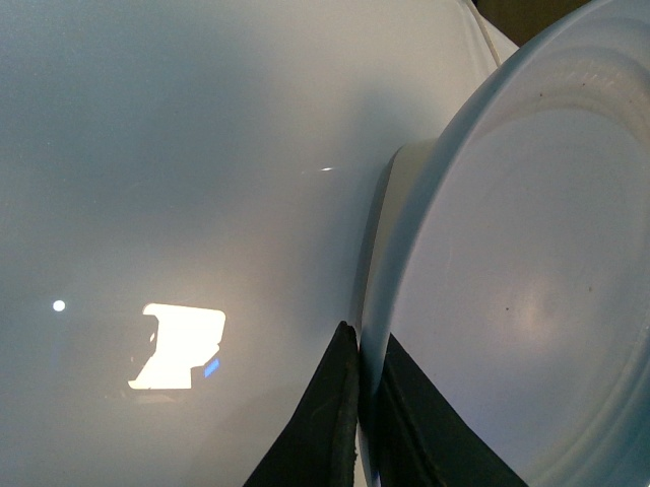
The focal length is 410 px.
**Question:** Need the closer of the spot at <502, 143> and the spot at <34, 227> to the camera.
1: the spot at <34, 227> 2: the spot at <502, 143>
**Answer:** 2

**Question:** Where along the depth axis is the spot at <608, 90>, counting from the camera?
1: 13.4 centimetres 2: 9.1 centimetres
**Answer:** 1

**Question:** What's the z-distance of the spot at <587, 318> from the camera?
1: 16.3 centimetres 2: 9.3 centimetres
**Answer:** 1

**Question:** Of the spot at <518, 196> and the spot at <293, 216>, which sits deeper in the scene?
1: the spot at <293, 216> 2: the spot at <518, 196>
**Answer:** 1

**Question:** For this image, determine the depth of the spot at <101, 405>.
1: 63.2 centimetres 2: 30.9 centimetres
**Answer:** 2

